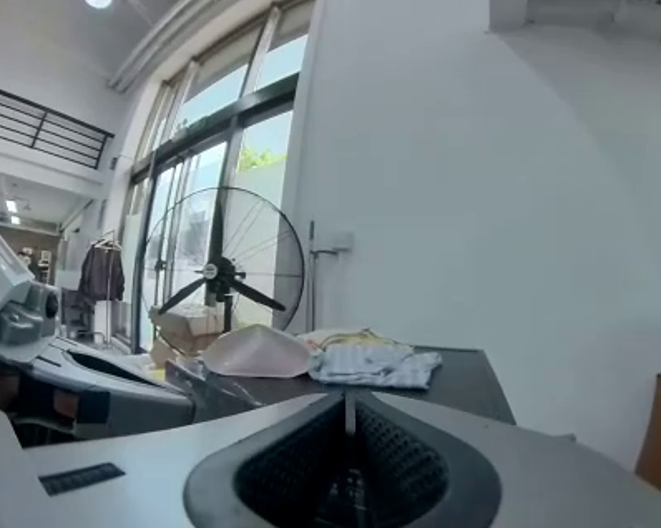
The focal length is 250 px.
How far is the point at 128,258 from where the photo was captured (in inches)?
112.01

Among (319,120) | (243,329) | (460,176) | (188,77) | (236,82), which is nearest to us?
(243,329)

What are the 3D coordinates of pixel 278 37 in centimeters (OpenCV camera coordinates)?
(-58.6, -232.9, 207.6)

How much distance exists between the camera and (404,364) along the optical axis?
410 millimetres

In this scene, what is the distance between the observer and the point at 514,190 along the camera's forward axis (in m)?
0.791

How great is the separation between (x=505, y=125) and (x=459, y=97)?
250 millimetres

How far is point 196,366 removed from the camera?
0.418 meters

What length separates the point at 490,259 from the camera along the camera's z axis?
81.3 cm

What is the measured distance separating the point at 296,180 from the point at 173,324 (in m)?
0.992

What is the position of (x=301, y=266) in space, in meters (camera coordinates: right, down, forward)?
(-0.120, 0.010, 1.037)

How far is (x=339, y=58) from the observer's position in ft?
4.114

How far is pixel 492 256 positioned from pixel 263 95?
2.071 m

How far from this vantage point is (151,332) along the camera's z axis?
237.2 cm

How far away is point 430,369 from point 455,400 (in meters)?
0.102

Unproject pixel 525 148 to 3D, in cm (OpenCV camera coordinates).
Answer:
(76.1, -46.4, 77.5)

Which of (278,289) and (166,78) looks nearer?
(278,289)

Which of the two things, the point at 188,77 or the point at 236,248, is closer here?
the point at 236,248

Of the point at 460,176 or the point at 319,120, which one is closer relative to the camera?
the point at 460,176

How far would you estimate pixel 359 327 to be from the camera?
102.4 cm

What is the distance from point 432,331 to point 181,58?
15.537 ft

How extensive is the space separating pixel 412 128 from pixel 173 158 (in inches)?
106.77

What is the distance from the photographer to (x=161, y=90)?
10.773ft

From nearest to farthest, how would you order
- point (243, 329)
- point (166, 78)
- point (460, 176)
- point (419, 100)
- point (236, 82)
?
point (243, 329), point (460, 176), point (419, 100), point (236, 82), point (166, 78)
